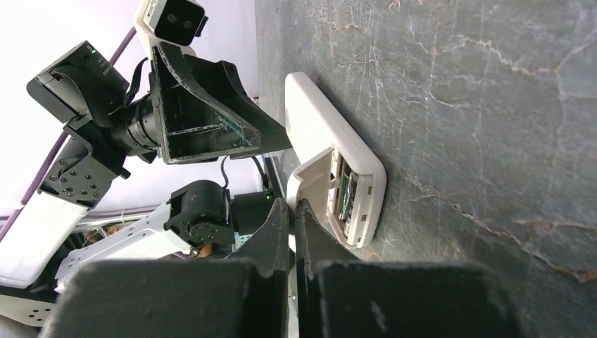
So is point (374, 41) further from the camera than 6 centimetres, would you say? Write 1 for yes and 0 for no. -> 1
How far off is point (310, 90) from whoever took this picture, in centimetres? -> roughly 19.9 centimetres
What's the distance from my viewpoint to point (68, 47), in centimetres? -> roughly 54.4 centimetres
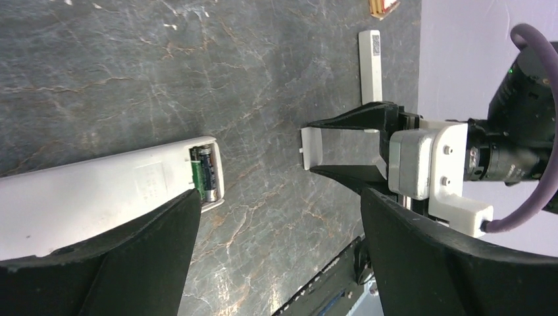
So is point (140, 146) further from the camera than 24 centimetres, would you say? Write 1 for yes and 0 for no. -> 0
How far off is point (433, 21) from whoever took this picture, in centimetres? -> roughly 66.9 centimetres
What's the distance from my viewpoint to point (131, 93), in centimetres? -> roughly 17.7 centimetres
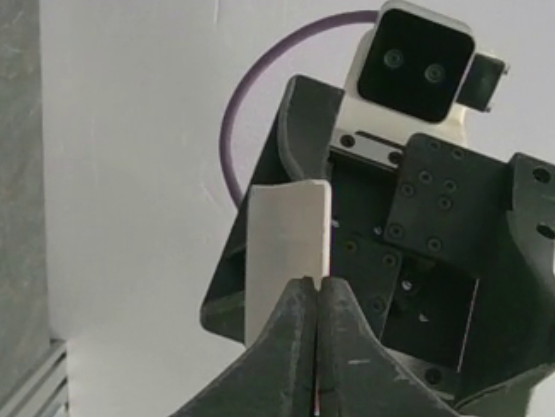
So is point (552, 305) further from the camera than 27 centimetres, would you say? Write 1 for yes and 0 for no. -> 0
How far off is point (127, 17) from whoever took this picture, in centimetres? -> roughly 74.5 centimetres
What's the distance from my viewpoint to point (366, 287), in centimetres? -> roughly 26.6 centimetres
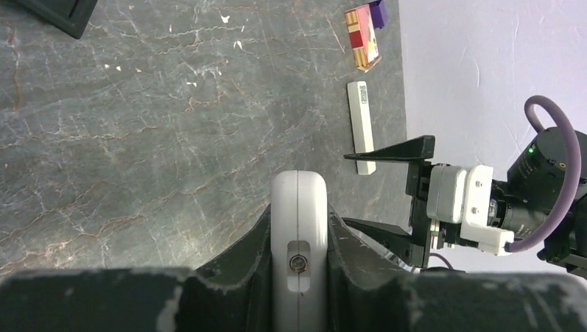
So is point (53, 26) further from the camera than 10 centimetres, would you say? Write 1 for yes and 0 for no. -> 1
How far off is point (143, 183) from whoever took this picture, in centimetres? -> roughly 22.3 centimetres
What's the distance from my viewpoint to point (439, 180), in centimetres? -> roughly 24.4 centimetres
